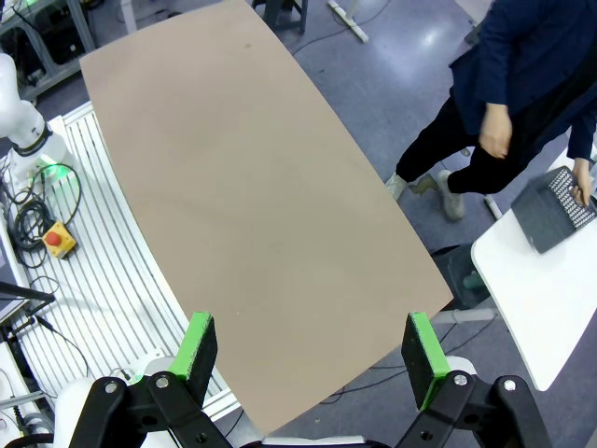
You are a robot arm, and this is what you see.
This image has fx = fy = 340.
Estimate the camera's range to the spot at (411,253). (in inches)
Depth: 33.4 inches.
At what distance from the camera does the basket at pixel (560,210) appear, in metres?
0.993 metres.
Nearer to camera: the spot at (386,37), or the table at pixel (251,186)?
Pretty sure it's the table at pixel (251,186).
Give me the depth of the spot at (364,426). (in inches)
Somewhere near 60.3 inches.
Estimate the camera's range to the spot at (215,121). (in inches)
Approximately 33.0 inches.
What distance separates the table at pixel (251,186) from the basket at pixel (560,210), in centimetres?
They're about 110.1 centimetres apart.
